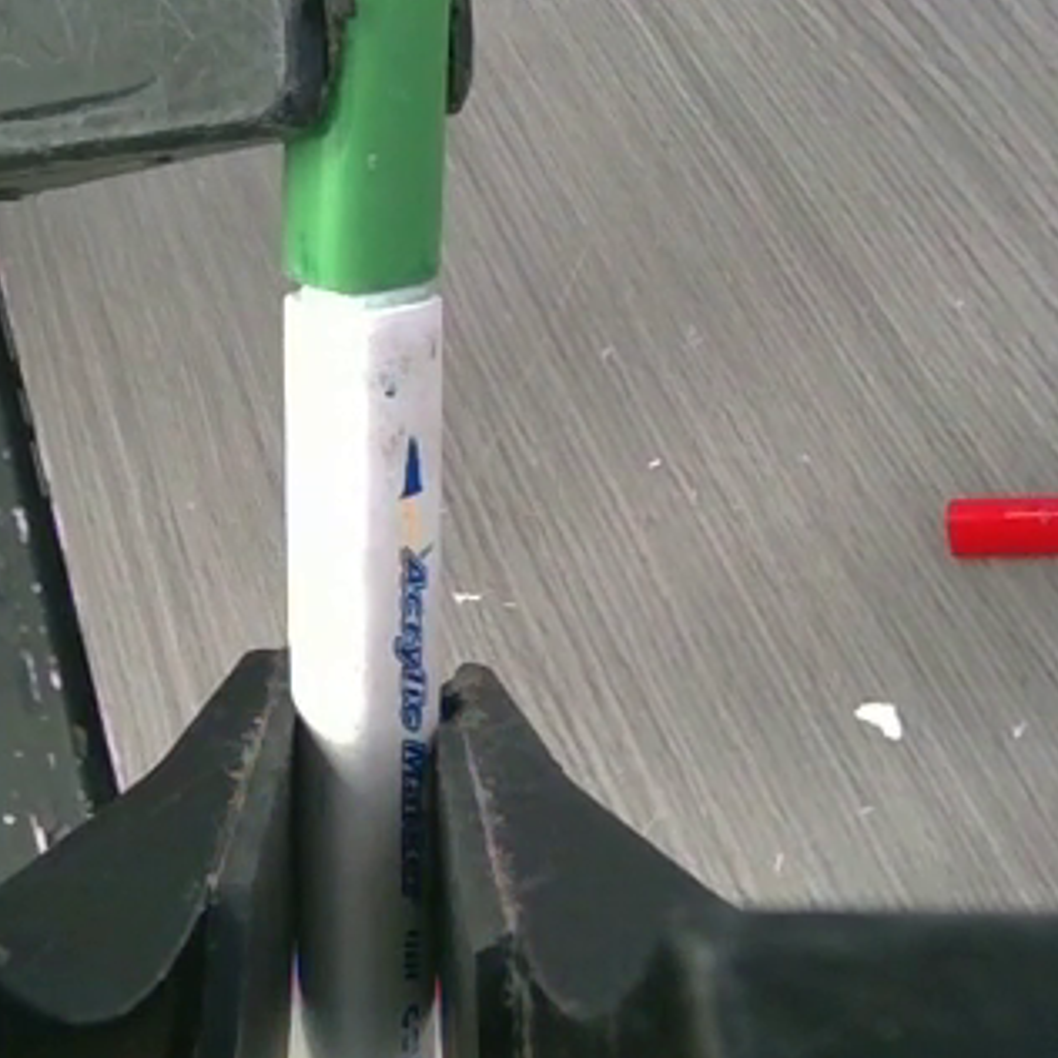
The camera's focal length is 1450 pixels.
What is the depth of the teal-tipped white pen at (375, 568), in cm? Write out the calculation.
Actual size ≈ 1.2 cm
Edge pixels: (288, 568), (438, 569)
Apparent size = sqrt((438 - 288)^2 + (569 - 568)^2) = 150 px
Depth = focal length * actual size / apparent size = 1450 * 1.2 / 150 = 11.6 cm
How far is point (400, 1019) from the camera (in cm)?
12.5
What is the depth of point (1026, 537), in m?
0.298
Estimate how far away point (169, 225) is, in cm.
46.7
